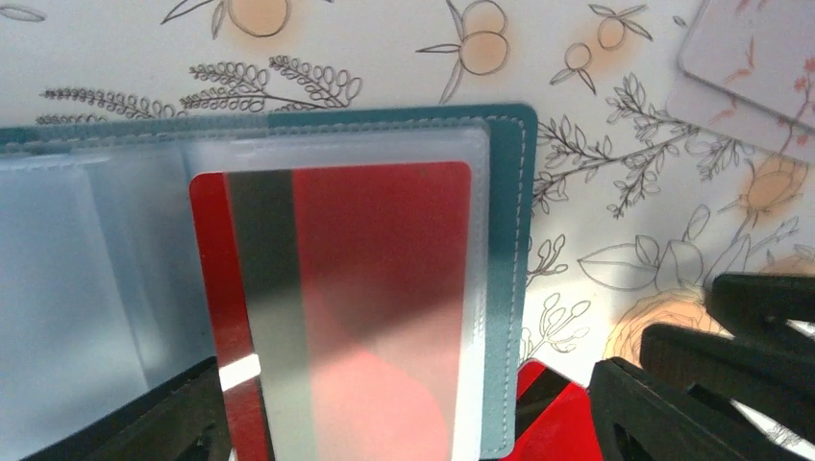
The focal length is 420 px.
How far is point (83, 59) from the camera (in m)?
0.080
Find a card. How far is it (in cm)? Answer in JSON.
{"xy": [332, 244], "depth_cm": 8.7}
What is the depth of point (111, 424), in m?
0.062
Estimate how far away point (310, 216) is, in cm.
8.5
